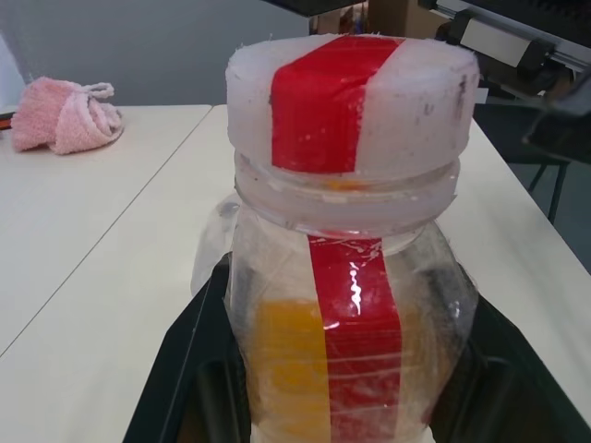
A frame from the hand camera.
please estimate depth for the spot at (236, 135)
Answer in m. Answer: ~0.061 metres.
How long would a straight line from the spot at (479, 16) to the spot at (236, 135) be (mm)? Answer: ~75 millimetres.
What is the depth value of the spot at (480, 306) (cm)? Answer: ~6.9 centimetres.
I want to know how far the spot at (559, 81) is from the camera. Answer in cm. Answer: ~8.2 centimetres.
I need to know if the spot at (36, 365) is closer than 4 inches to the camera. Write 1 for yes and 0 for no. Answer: 0
